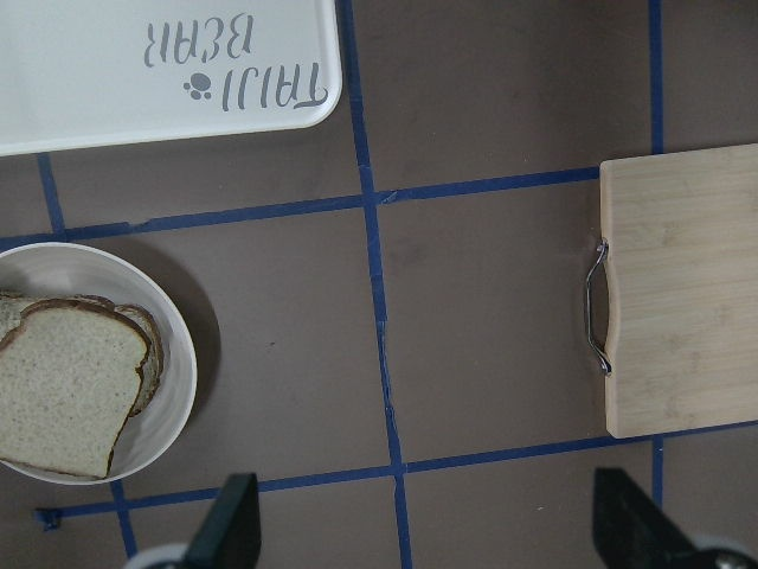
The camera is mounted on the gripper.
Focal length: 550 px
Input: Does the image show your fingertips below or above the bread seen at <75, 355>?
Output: below
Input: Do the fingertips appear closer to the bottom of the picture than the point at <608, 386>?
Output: yes
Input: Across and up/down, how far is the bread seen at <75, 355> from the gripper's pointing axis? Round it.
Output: 24 cm to the left, 2 cm down
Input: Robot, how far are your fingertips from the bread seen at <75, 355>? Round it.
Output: 35 cm
